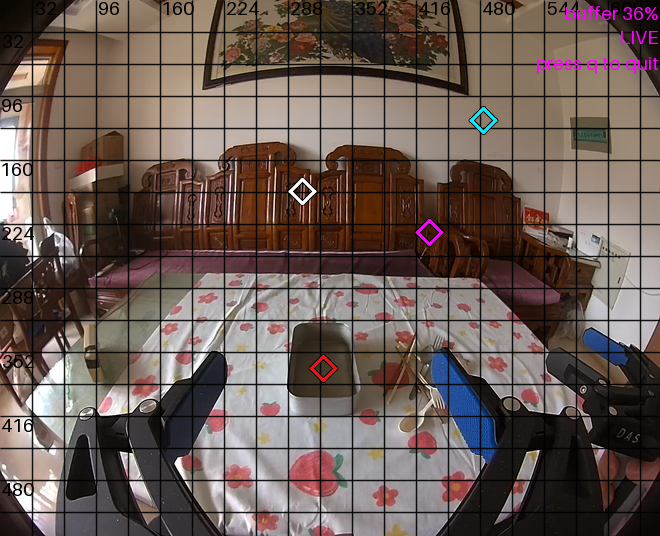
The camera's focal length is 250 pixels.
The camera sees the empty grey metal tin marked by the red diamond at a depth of 1.6 feet.
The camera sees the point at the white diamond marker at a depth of 4.8 feet.
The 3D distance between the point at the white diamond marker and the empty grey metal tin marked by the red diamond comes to 4.0 feet.
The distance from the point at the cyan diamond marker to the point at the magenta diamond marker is 3.2 feet.
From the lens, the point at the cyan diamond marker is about 4.1 feet away.
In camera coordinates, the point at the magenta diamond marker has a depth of 4.4 feet.
